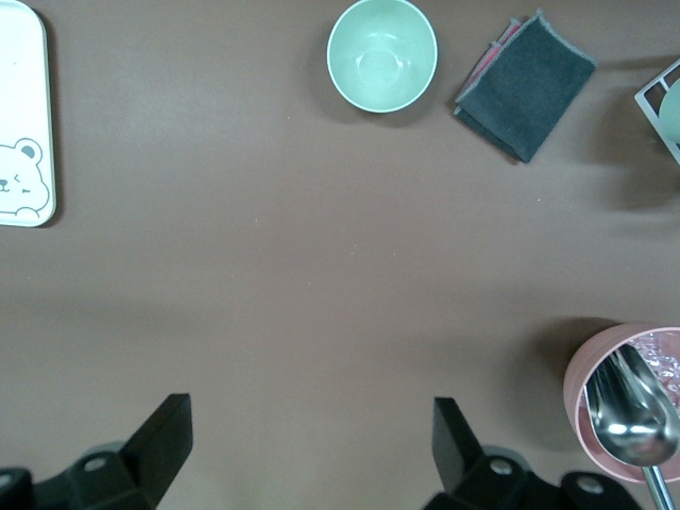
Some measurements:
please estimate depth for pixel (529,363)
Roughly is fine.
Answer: Looks like 0.57m.
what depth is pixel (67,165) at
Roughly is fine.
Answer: Close to 0.52m.
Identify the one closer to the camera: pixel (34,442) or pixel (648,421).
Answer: Should be pixel (648,421).
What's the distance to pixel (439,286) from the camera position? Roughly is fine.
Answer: It's 0.55m away.
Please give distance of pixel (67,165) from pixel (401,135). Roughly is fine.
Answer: approx 0.43m
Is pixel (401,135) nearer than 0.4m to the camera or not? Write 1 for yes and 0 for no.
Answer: 0
